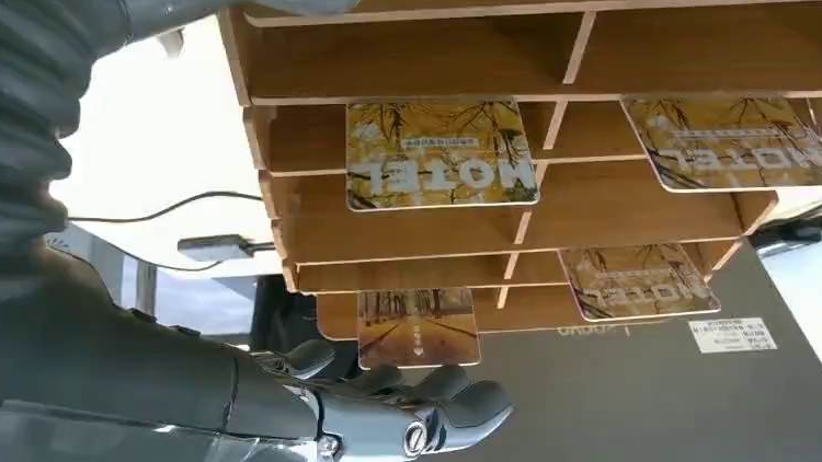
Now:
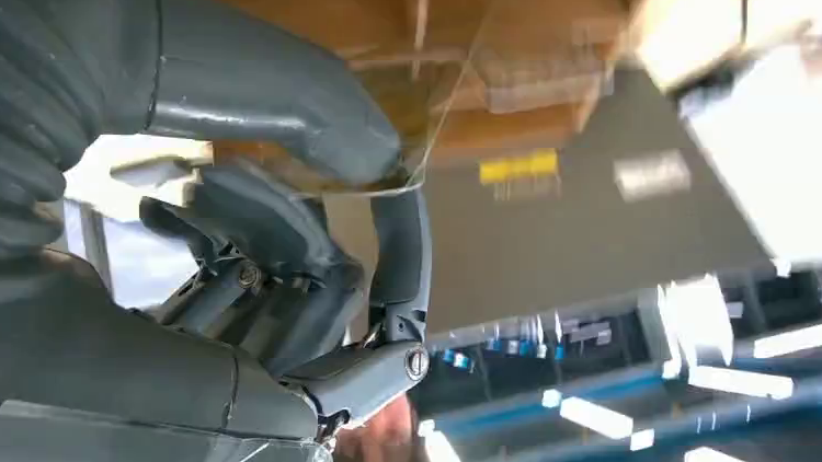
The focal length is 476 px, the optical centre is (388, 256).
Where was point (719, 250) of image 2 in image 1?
[810, 429]
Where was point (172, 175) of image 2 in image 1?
[235, 256]
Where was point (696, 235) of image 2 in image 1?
[781, 407]
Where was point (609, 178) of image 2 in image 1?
[684, 326]
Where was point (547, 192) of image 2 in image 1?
[614, 332]
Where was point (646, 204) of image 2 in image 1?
[722, 360]
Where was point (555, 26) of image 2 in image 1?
[661, 218]
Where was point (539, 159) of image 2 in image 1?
hidden
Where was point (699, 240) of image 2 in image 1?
[785, 413]
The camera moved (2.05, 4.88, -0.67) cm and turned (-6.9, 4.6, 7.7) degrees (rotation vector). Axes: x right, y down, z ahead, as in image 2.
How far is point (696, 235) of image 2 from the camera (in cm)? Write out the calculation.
Match in image 1: (781, 407)
Lens distortion: small
Corrected for the turn = (781, 407) rotated by (6.9, -4.6, -7.7) degrees = (724, 293)
Disparity in y = 293 − 235 = 58 px
Pixels from centre = 293 − 256 = 37 px
Depth = (focal length × move down − pixels from centre × move ahead) ÷ disparity = (476 × 4.88 − 37 × (-0.67)) ÷ 58 = (2322.88 − (-24.79)) ÷ 58 = 2347.67 ÷ 58 = 40.5 cm
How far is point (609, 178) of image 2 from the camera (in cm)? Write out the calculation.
Match in image 1: (684, 326)
Lens distortion: small
Corrected for the turn = (684, 326) rotated by (6.9, -4.6, -7.7) degrees = (635, 231)
Disparity in y = 231 − 178 = 53 px
Pixels from centre = 231 − 256 = -25 px
Depth = (focal length × move down − pixels from centre × move ahead) ÷ disparity = (476 × 4.88 − (-25) × (-0.67)) ÷ 53 = (2322.88 − 16.75) ÷ 53 = 2306.13 ÷ 53 = 43.5 cm
